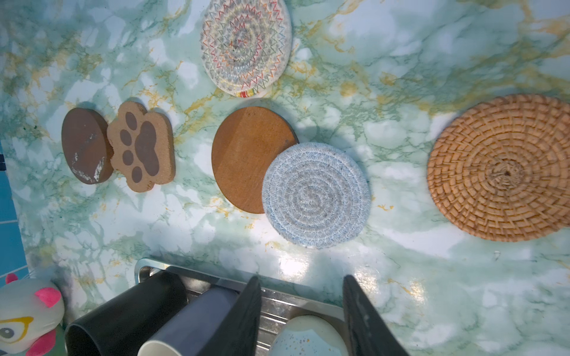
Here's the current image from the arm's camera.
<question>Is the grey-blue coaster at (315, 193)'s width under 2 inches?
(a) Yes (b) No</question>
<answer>b</answer>
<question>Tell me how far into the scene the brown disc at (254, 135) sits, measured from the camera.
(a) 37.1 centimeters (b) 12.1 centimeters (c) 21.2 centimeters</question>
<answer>c</answer>
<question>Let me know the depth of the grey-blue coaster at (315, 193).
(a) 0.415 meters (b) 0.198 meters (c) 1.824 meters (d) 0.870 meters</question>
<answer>b</answer>
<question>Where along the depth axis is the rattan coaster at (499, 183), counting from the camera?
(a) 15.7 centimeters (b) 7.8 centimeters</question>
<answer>a</answer>
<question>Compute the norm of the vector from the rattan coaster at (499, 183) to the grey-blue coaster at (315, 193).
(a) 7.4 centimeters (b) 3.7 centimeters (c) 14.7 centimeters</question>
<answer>c</answer>
